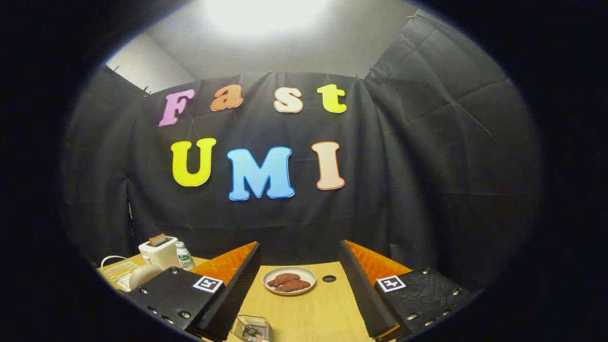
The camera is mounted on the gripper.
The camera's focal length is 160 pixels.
Is point column 183, row 206 located more distant from the camera compared to the small bottle at pixel column 184, row 255?

yep

the depth at point column 338, row 117? (in millimetres) A rough figure will do. Don't use digits.

nine hundred sixty-six millimetres

Nearer to camera: point column 314, row 66, or point column 409, row 200?

point column 409, row 200

In three-dimensional space, how far apart are the small bottle at pixel column 184, row 255 and point column 183, row 206? (in millimetres) A rough figure will do. Don't use digits.

four hundred twenty-one millimetres

